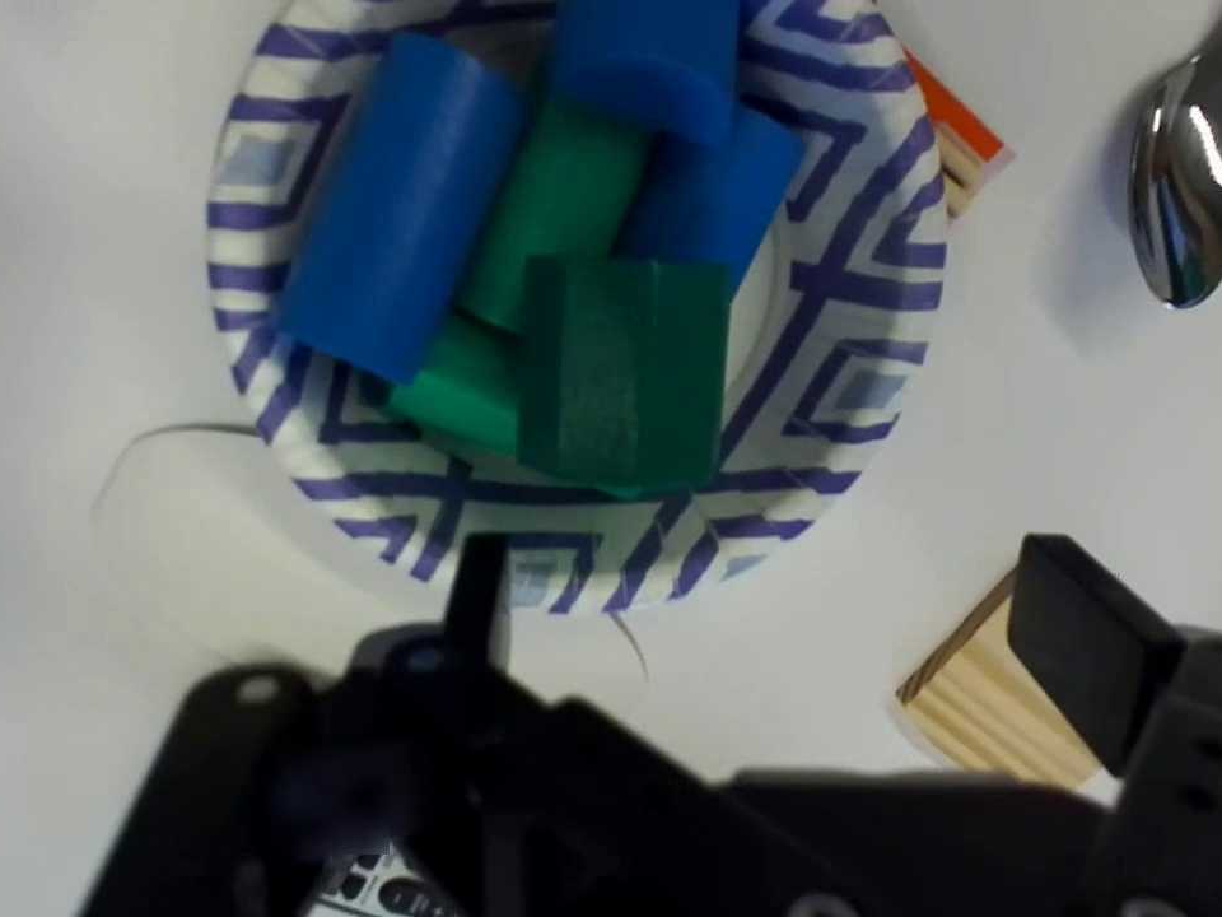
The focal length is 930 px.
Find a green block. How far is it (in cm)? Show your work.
Pixel: (624, 354)
Opposite edges: (616, 494), (630, 261)
Apparent span = sqrt((630 - 616)^2 + (494 - 261)^2) = 233 px
True span: about 4.4 cm
Distance from the camera = focal length * true span / apparent span = 930 * 4.4 / 233 = 17.6 cm
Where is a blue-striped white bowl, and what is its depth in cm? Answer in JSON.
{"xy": [607, 555], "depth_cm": 21.5}
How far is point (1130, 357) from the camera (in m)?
0.256
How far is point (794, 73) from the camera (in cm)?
19.2
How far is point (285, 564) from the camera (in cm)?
24.3
